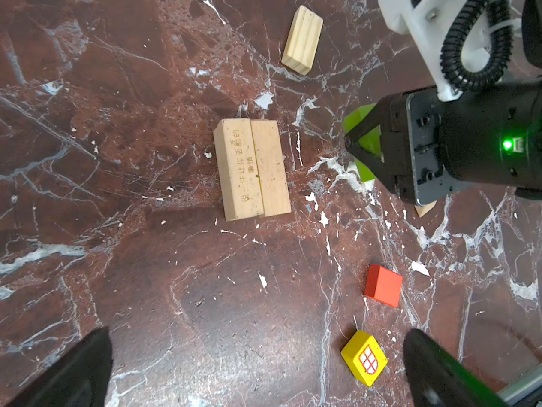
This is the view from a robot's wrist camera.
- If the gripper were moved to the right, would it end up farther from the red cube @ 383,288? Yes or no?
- No.
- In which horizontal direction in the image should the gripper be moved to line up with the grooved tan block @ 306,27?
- Right.
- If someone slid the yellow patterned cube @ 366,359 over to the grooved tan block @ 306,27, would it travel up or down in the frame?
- Up.
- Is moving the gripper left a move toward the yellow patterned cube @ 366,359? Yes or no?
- No.
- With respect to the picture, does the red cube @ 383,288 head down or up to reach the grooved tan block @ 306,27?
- Up.
